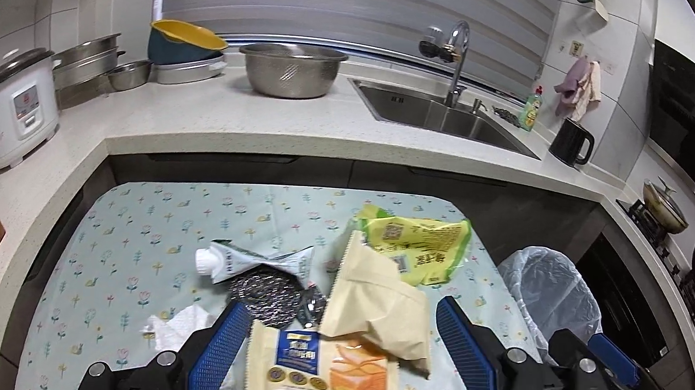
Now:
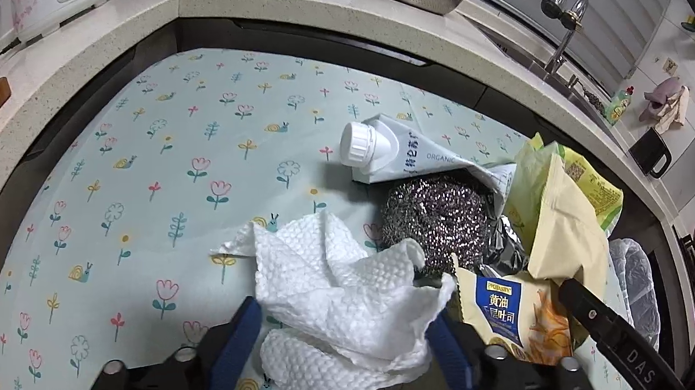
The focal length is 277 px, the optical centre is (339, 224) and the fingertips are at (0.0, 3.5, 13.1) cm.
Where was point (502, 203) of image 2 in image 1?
[303, 278]
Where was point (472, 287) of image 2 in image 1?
[275, 337]
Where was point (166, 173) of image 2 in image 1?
[115, 288]
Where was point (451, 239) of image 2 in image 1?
[259, 310]
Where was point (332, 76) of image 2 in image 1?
[214, 196]
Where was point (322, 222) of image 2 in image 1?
[194, 310]
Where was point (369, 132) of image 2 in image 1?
[205, 254]
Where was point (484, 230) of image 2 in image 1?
[294, 300]
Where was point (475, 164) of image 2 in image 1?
[264, 262]
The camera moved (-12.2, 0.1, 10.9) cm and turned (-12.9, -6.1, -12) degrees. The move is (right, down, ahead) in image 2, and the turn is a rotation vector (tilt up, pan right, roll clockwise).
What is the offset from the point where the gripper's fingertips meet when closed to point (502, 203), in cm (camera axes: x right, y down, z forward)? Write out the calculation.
Same point in image 1: (303, 278)
Lens distortion: too large to triangulate
Depth ~ 16.2 cm
Right of the camera ~ 10.9 cm
Down from the camera ~ -1.4 cm
From the fingertips = (right, down, depth) - fingertips = (10.9, -1.4, 16.2) - (0.0, 3.5, 13.1) = (10.9, -4.9, 3.1) cm
Between the fingers? no
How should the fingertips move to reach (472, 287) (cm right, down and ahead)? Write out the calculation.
Same point in image 1: (275, 337)
Lens distortion: too large to triangulate
Depth ~ 14.2 cm
Right of the camera ~ 7.6 cm
Down from the camera ~ 3.6 cm
From the fingertips = (right, down, depth) - fingertips = (7.6, 3.6, 14.2) - (0.0, 3.5, 13.1) = (7.6, 0.1, 1.1) cm
Between the fingers? no
